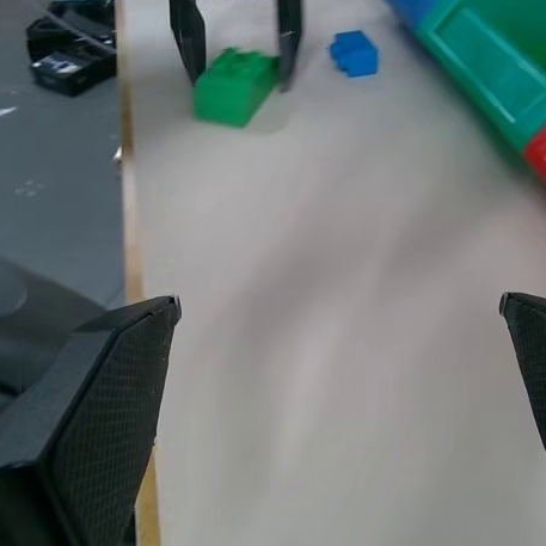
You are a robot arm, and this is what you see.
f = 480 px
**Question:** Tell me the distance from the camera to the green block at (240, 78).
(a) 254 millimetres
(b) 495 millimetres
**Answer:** a

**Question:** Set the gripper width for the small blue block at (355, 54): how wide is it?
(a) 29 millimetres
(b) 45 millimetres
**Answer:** a

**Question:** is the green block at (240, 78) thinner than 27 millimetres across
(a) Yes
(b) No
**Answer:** b

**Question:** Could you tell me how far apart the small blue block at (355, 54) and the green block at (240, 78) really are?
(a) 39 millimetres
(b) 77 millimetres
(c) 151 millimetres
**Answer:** b

